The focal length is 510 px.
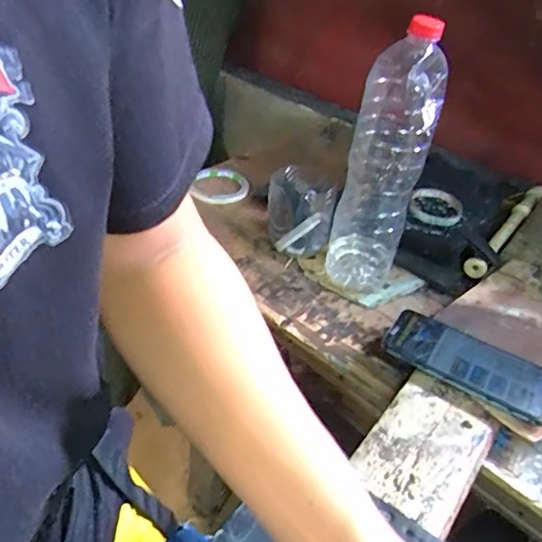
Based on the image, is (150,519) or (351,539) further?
(150,519)

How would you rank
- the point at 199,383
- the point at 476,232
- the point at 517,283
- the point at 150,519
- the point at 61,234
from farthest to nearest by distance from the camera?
1. the point at 476,232
2. the point at 517,283
3. the point at 150,519
4. the point at 199,383
5. the point at 61,234

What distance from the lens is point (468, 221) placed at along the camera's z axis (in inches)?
30.92

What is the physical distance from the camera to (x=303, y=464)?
0.301m

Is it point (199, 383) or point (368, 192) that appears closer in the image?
point (199, 383)

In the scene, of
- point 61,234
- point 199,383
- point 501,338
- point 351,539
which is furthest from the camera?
point 501,338

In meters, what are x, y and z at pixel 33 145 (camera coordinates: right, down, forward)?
(-0.083, -0.044, 0.178)

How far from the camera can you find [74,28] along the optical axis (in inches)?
7.09

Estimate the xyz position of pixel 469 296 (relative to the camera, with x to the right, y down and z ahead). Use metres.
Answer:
(0.246, 0.031, 0.627)

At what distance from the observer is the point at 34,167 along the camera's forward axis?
18.2cm

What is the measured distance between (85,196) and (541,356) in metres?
0.532

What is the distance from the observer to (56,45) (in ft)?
0.577

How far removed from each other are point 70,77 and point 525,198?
0.855 meters

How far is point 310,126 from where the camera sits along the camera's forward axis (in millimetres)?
1140

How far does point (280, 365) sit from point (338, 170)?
0.771 meters

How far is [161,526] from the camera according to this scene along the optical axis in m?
0.546

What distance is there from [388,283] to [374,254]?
4.4 centimetres

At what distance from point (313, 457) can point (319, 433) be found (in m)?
0.018

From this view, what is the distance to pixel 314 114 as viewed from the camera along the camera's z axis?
3.723 ft

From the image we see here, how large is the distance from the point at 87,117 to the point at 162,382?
18.9 centimetres

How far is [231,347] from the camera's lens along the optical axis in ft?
1.027

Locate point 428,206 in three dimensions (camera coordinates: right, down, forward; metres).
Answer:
(0.246, -0.101, 0.789)

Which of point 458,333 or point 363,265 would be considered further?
point 363,265
